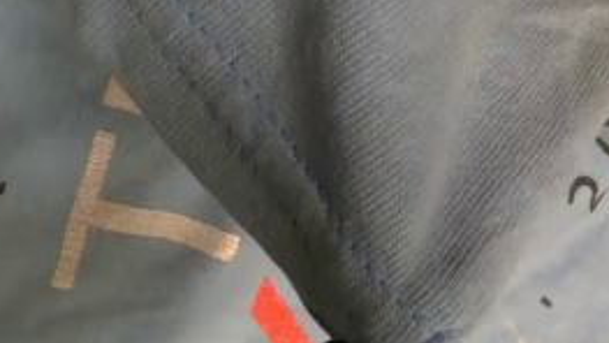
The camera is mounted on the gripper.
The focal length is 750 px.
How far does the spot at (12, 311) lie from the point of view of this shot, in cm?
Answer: 14.0
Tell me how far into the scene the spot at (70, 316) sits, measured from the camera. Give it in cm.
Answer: 14.4
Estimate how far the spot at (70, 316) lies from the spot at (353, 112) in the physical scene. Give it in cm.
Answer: 7.5
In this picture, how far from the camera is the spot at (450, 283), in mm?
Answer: 100
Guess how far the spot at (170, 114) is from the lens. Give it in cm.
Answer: 10.6
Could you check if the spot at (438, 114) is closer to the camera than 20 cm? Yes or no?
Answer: yes
